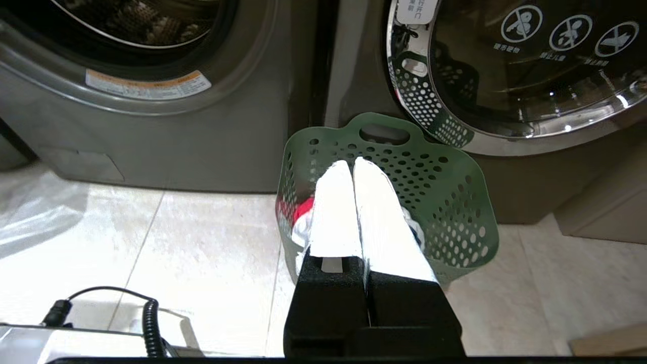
[request] At what distance from the camera does the spot at (469, 192) appear?
A. 67.6 centimetres B. 16.0 centimetres C. 32.8 centimetres D. 7.8 centimetres
[reply] A
[request] What's the z-distance of the spot at (610, 267) from the camera?
A. 50.0 centimetres B. 90.6 centimetres
[reply] B
[request] please estimate depth for the spot at (592, 328)
A. 80.7 centimetres B. 55.6 centimetres
[reply] A
[request] Work out how far the spot at (446, 220) is from the camera's viewpoint.
A. 75.2 centimetres B. 117.2 centimetres C. 182.8 centimetres
[reply] A
[request] Where along the depth axis is the spot at (54, 32), counting from the camera?
A. 240.3 centimetres B. 119.7 centimetres C. 29.7 centimetres D. 59.6 centimetres
[reply] D
[request] So how far away from us is the spot at (269, 185) in this picture?
A. 57.2 centimetres B. 23.2 centimetres C. 89.7 centimetres D. 36.4 centimetres
[reply] C
[request] The spot at (571, 122) closer than 30 centimetres to the lens?
A. No B. Yes
[reply] A
[request] How long would a straight line from the spot at (610, 267) to the spot at (571, 122) be?
A. 26.4 centimetres B. 117.6 centimetres C. 55.7 centimetres D. 12.5 centimetres
[reply] C
